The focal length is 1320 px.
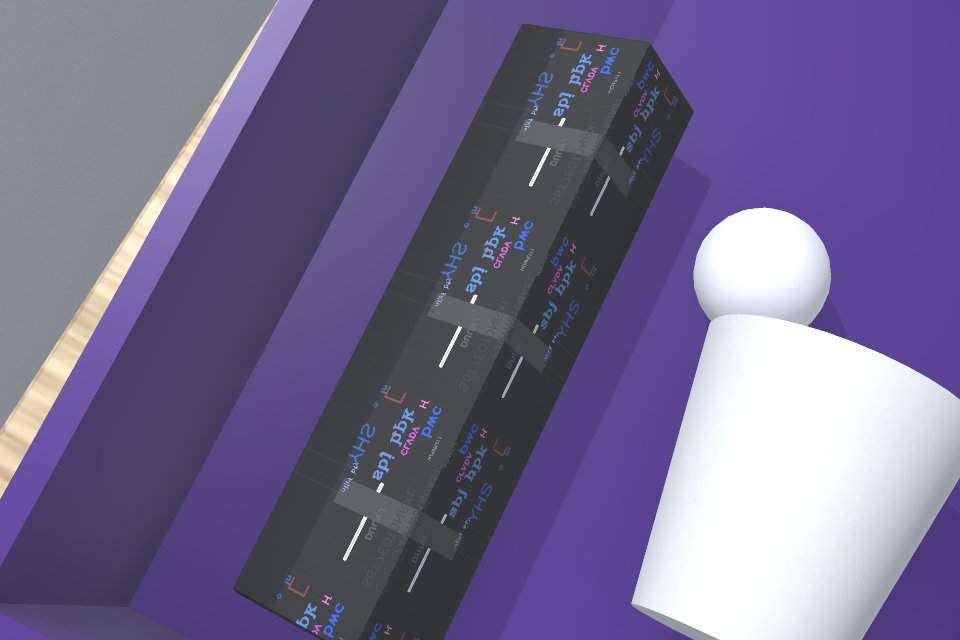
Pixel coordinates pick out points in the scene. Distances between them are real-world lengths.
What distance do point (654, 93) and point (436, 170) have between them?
7.8cm

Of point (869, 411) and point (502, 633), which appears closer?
point (869, 411)

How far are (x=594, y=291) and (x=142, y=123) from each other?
72.0 centimetres

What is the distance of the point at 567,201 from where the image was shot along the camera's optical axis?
360mm

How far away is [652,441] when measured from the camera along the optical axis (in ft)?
1.31

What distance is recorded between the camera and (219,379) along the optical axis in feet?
1.23

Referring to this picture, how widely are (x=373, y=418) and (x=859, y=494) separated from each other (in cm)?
12.9

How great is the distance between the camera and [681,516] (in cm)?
34.0

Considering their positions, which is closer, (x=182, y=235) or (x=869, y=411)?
(x=182, y=235)

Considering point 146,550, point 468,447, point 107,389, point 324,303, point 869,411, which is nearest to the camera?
point 107,389

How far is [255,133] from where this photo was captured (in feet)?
1.01

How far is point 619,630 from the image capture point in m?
0.39

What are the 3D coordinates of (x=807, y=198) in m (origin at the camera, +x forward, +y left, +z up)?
(0.416, -0.104, 0.038)

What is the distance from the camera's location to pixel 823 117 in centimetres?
42.2

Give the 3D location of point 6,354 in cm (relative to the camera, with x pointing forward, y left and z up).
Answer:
(100.6, 36.1, -2.6)

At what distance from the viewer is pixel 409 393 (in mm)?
359

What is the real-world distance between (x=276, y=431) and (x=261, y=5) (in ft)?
2.59
